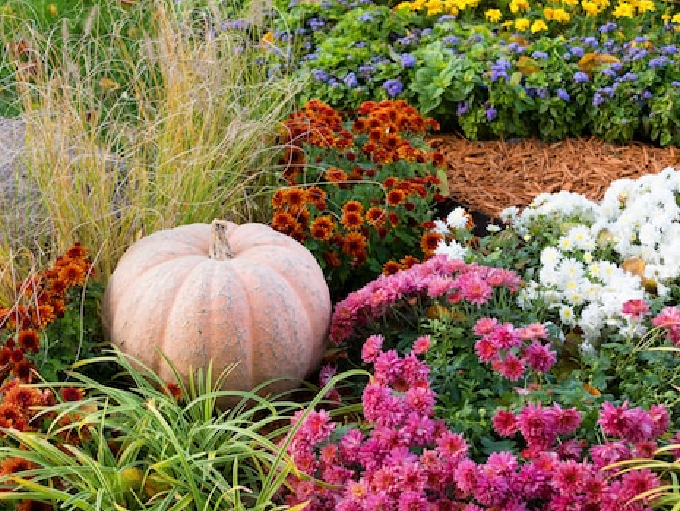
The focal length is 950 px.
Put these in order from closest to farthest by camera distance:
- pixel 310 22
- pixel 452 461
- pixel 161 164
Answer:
pixel 452 461 < pixel 161 164 < pixel 310 22

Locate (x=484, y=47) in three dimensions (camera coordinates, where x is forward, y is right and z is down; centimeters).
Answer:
(518, 79, -113)

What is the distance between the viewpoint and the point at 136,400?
281cm

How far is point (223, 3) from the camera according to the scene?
5.91 meters

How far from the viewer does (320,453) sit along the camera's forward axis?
2.59 metres

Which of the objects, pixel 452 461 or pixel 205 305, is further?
pixel 205 305

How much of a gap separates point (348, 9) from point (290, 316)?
3.36m

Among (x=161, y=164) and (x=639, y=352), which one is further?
(x=161, y=164)

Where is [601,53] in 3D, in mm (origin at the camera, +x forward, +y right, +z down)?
(5181, 1431, -1104)

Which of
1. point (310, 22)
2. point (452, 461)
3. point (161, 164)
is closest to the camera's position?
point (452, 461)

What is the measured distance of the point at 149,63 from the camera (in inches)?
172

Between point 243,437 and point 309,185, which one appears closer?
point 243,437

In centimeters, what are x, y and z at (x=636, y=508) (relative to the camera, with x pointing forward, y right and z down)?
(228, 72, 61)

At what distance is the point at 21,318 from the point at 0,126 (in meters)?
1.33

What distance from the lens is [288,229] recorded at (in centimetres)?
359

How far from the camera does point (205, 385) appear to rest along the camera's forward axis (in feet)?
9.91

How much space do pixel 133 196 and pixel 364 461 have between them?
168 cm

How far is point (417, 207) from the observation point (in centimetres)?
386

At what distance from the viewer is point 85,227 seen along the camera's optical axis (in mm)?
3597

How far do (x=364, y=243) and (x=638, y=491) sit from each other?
4.96 ft

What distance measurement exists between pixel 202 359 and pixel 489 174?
2.26 metres

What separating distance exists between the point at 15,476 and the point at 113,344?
65cm

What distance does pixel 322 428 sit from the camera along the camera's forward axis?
2.53 meters
